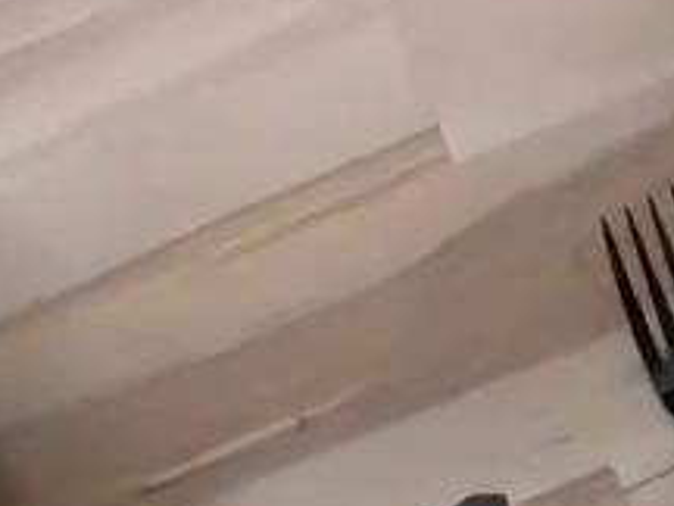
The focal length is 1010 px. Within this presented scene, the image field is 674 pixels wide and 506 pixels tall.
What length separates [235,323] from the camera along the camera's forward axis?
281 millimetres

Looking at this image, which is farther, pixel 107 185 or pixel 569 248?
pixel 107 185

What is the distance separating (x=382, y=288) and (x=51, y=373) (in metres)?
0.091

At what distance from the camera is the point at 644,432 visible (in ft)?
0.828

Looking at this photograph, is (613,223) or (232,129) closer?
(613,223)

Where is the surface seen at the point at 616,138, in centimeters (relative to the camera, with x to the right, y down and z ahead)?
(7.2, -3.0, 26.0)

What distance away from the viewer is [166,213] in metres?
0.288

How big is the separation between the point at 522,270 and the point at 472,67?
54 millimetres

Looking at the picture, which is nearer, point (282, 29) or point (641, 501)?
point (641, 501)

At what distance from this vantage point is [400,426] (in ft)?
0.880

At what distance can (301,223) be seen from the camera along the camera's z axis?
279mm

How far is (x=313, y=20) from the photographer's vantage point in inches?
11.11

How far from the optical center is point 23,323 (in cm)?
29.5

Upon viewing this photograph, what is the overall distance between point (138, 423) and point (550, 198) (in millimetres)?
124

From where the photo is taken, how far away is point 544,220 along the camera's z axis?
26.3 centimetres

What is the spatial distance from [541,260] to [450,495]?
6.6 cm

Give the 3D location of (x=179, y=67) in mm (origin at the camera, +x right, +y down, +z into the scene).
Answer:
(-38, -48, 290)

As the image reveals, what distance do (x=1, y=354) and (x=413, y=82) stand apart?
0.429ft

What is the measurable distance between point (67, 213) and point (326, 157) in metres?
0.070

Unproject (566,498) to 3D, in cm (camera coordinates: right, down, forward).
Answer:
(5.9, 6.4, 25.6)

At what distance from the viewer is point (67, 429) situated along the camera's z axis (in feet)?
0.951
